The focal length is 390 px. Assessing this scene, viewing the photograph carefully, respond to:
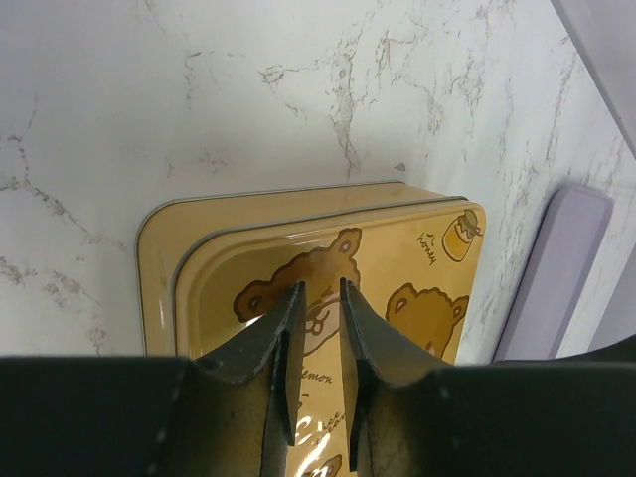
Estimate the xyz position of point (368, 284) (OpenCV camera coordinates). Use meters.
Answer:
(0.020, 0.020, 0.178)

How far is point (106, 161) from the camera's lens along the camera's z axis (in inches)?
5.87

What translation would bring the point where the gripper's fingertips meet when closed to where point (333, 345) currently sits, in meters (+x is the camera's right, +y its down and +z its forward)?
(0.006, 0.029, 0.027)

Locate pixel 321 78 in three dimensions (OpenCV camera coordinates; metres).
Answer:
(-0.001, -0.083, 0.198)

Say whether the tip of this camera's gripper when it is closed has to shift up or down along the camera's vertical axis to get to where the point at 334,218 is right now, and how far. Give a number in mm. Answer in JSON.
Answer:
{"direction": "up", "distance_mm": 28}

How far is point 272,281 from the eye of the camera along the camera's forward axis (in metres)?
0.14

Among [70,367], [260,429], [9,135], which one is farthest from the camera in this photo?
[9,135]

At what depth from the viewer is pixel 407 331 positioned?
21.3cm

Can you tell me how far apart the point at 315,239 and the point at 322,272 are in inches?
0.60

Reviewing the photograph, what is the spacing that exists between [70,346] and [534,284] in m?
0.49

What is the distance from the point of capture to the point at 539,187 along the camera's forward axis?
0.41 meters

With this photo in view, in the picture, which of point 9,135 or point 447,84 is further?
point 447,84

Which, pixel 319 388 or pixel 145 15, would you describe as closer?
pixel 145 15

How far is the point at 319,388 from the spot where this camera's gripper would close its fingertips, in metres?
0.06

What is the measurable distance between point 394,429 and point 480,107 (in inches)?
11.46

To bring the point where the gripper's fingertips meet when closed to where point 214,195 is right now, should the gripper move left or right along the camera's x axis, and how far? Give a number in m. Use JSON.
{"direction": "left", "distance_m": 0.049}

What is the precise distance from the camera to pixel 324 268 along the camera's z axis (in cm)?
15.7

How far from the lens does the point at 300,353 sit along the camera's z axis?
0.483ft

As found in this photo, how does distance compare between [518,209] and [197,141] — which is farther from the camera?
[518,209]

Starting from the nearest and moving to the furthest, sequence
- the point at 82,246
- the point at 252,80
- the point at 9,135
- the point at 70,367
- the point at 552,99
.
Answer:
the point at 70,367 < the point at 9,135 < the point at 82,246 < the point at 252,80 < the point at 552,99

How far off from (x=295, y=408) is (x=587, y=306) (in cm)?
77.7

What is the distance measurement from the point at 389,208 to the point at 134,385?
0.16 m

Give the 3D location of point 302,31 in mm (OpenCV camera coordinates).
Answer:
(-10, -99, 183)

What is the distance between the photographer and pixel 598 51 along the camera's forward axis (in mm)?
387

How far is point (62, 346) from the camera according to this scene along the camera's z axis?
0.16 m

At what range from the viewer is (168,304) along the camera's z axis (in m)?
0.13

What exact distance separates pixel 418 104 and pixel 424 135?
0.074ft
